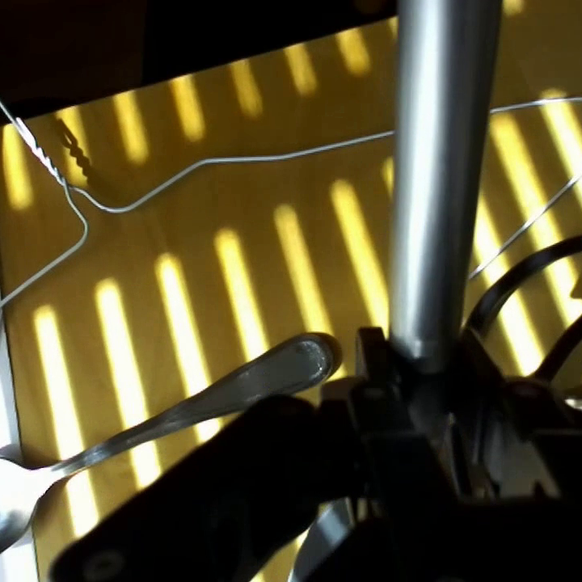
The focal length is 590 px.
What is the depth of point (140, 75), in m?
1.075
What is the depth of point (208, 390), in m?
0.253
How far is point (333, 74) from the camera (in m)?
0.288
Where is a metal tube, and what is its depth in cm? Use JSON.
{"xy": [447, 27], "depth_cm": 11.1}
